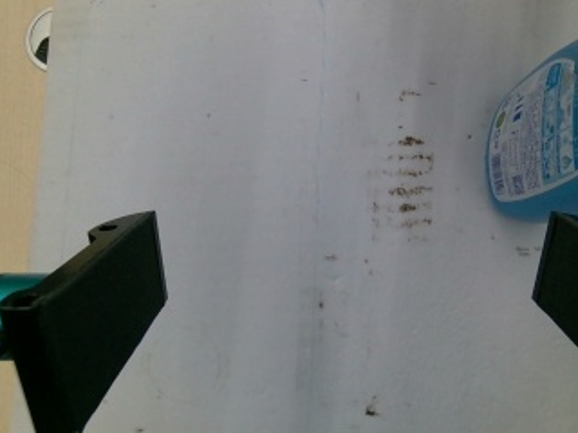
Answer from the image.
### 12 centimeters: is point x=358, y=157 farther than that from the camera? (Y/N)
Y

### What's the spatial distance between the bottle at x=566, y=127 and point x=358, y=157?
around 12.5 centimeters

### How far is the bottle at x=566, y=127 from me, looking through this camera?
around 16.9 centimeters

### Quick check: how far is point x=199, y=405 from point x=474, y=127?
around 26.3 centimeters

